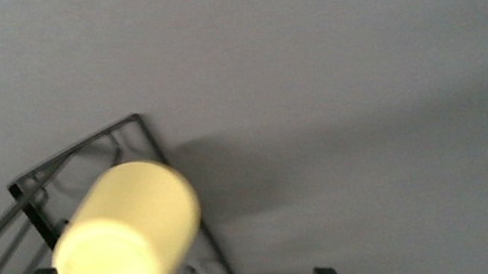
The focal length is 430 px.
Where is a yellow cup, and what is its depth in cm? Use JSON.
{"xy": [127, 238], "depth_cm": 21.8}
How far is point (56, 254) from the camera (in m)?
0.23
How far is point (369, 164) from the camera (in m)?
0.36
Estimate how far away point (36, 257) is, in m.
0.40
